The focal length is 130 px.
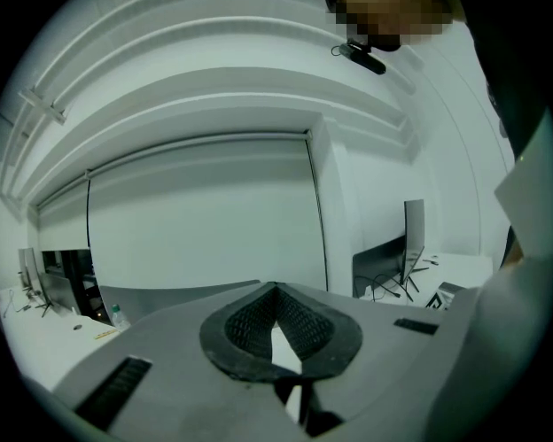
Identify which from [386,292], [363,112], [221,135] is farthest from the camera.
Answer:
[363,112]

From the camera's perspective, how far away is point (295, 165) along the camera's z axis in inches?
32.30

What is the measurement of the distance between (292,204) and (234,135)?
0.56 m

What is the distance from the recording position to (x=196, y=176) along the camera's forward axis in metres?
0.69

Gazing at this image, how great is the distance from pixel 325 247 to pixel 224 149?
2.938 ft

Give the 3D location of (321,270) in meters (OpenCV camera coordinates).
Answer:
(0.297, 0.332, 0.839)

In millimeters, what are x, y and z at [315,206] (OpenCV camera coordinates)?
(249, -92, 841)

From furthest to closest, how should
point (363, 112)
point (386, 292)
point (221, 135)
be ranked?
1. point (363, 112)
2. point (221, 135)
3. point (386, 292)

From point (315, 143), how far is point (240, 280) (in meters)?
0.98

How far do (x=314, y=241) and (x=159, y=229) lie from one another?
36.96 inches

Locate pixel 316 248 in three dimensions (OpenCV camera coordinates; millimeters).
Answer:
(260, 178, 835)

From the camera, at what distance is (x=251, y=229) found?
749mm

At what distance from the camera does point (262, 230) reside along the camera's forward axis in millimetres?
763

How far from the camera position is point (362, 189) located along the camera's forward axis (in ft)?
2.34

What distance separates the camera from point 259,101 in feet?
1.82

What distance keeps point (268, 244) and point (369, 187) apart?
0.71 metres

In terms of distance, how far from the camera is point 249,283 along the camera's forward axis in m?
0.47

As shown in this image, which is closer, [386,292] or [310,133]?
[386,292]

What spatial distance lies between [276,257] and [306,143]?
795 mm

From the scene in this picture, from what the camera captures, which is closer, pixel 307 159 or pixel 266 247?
pixel 266 247

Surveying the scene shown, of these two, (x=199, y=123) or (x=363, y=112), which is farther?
(x=363, y=112)

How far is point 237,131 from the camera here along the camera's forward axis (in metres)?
0.72

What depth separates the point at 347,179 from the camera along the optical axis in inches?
25.64
